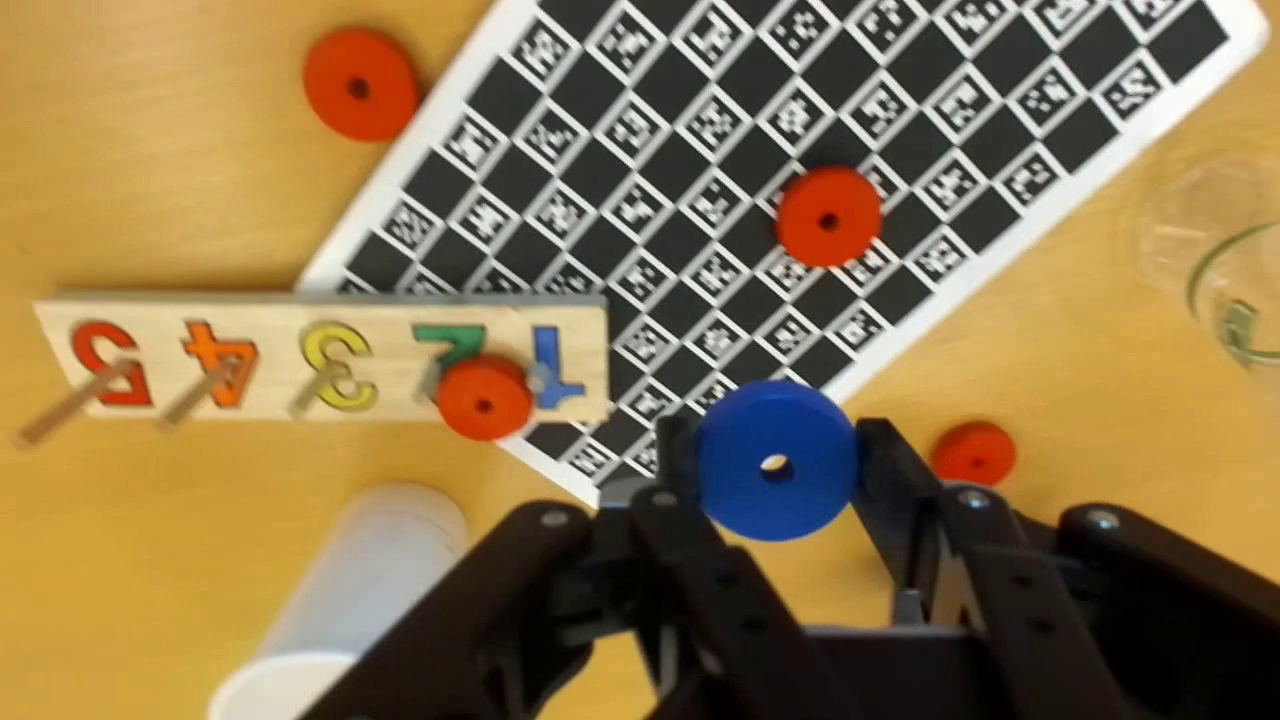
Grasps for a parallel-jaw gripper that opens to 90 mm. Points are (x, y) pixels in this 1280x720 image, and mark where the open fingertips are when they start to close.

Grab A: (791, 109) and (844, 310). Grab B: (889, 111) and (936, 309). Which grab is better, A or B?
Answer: A

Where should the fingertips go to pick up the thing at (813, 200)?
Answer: [[758, 261], [896, 164]]

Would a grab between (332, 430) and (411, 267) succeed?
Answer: No

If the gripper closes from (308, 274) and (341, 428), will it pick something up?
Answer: Yes

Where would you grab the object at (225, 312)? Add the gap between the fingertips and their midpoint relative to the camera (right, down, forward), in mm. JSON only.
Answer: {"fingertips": [[319, 269], [355, 433]], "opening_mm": 74, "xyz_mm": [-120, -3, 291]}

